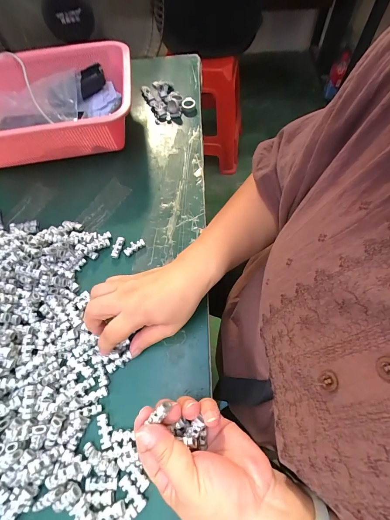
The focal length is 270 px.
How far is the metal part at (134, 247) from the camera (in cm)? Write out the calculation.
Endpoints: (124, 253), (144, 240)
Actual size ≈ 3.2 cm
Apparent size = sqrt((144 - 124)^2 + (253 - 240)^2) = 24 px
Distance = focal length * actual size / apparent size = 270 * 3.2 / 24 = 36.0 cm
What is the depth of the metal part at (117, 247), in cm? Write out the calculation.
Endpoints: (121, 237), (113, 258)
Actual size ≈ 3.1 cm
Apparent size = sqrt((121 - 113)^2 + (258 - 237)^2) = 22 px
Distance = focal length * actual size / apparent size = 270 * 3.1 / 22 = 38.0 cm
